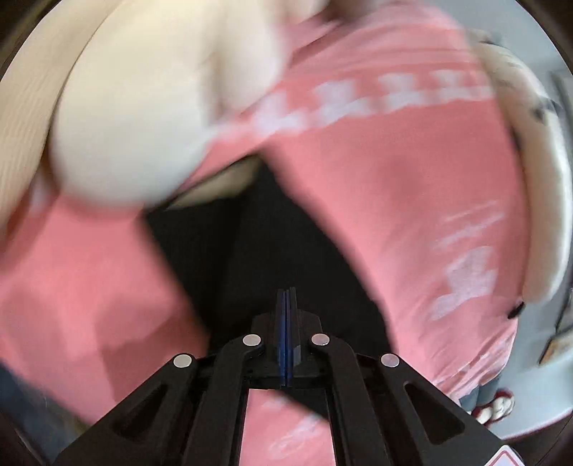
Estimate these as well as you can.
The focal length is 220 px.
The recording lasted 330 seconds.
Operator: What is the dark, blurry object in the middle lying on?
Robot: A pink cloth with a pale pattern
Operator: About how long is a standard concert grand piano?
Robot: A concert grand piano is about 2.7 metres, or 9 feet, long.
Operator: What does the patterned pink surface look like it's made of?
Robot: Fabric
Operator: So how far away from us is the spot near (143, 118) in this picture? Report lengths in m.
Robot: 0.113
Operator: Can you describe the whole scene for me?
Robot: A black gripper reaches in from the bottom of the view over a pink cloth with a pale pattern. A dark, out-of-focus object lies in the middle, with rounded cream-coloured shapes at the upper left and more pale shapes along the right. Most of the scene is blurry.
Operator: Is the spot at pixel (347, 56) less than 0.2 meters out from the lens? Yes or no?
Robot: no
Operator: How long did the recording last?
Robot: 330 seconds
